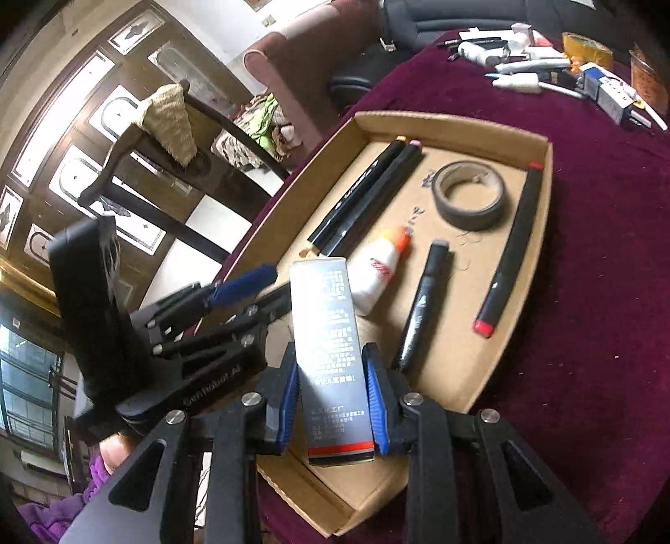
Measured against the red-tipped marker at column 513, row 251, the white glue bottle falls to the left in the image.
Camera depth of the cardboard tray at column 452, row 125 relative to the grey box at column 329, row 343: farther.
The horizontal direction the cardboard tray at column 452, row 125 must move in the image to reach the grey box at column 329, row 343 is left.
toward the grey box at column 329, row 343, the camera-relative depth direction for the white glue bottle: closer
Sliding the cardboard tray at column 452, row 125 over to the grey box at column 329, row 343 would move it in the image in this vertical direction: down.
Toward the cardboard tray at column 452, row 125, the red-tipped marker at column 513, row 251 must move in the image in this vertical direction: up.
The way the white glue bottle must go, vertically in the frame, to land at the cardboard tray at column 452, row 125 is up.
